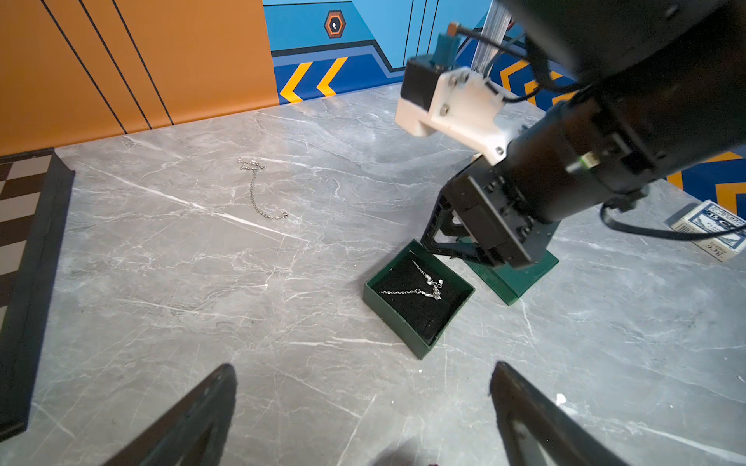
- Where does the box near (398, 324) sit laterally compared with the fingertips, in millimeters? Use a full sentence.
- The side offset from the fingertips to the box near (398, 324) works out to 32 millimeters right.
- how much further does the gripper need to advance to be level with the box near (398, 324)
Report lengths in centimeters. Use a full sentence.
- The gripper's remaining advance to be level with the box near (398, 324) is 12.3 centimeters.
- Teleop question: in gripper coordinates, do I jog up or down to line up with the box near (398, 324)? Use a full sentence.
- In the gripper's frame, pointing straight at the box near (398, 324) requires the gripper to move down.
